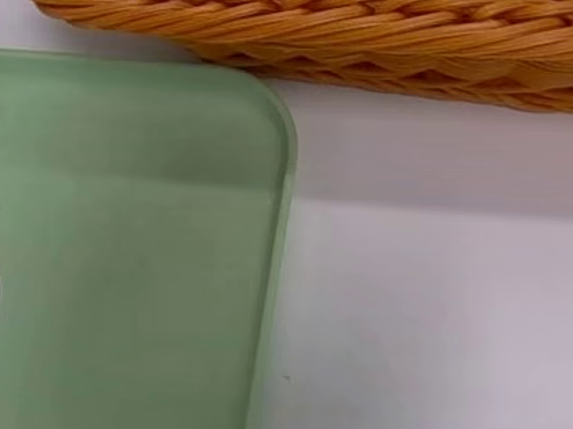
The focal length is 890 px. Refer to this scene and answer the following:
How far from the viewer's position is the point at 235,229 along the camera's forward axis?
0.31 m

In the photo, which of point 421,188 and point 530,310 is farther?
point 421,188

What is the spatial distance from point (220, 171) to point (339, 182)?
43 millimetres

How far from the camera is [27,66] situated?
1.112ft

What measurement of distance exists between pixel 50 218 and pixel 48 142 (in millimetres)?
31

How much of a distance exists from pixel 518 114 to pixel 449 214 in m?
0.05

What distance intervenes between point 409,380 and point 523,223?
0.230ft

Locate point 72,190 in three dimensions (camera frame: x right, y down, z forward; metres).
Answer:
(-0.078, -0.008, 0.321)

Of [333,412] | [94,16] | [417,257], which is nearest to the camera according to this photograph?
[94,16]

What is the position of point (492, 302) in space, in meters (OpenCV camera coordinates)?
(0.069, 0.030, 0.297)

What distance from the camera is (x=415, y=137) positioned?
0.33 metres

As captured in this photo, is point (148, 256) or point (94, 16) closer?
point (94, 16)

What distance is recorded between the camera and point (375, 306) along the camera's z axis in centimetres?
29.8

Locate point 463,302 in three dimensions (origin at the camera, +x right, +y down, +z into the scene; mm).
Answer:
(59, 30, 298)

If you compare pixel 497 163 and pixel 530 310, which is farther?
pixel 497 163

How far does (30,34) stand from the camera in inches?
13.91

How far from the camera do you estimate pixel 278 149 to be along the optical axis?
320 mm

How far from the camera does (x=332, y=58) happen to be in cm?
30.7

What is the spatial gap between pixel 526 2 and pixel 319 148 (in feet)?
0.37

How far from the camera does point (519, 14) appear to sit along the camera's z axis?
0.23 metres

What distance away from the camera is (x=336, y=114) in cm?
33.4

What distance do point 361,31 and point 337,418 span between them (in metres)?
0.12

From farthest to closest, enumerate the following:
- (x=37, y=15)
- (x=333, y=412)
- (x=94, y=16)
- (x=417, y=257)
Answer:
(x=37, y=15) > (x=417, y=257) > (x=333, y=412) > (x=94, y=16)
